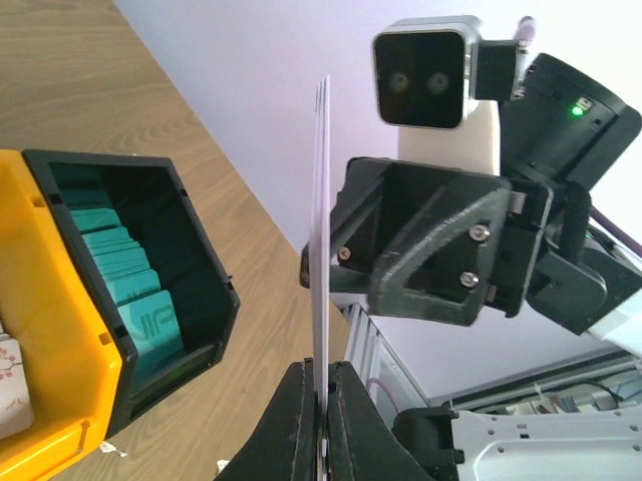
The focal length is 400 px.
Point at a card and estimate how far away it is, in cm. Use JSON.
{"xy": [16, 415], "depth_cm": 22.9}
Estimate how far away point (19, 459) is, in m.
0.195
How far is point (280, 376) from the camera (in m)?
0.460
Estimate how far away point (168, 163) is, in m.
0.332
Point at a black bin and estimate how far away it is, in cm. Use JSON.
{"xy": [138, 187], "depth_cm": 33.9}
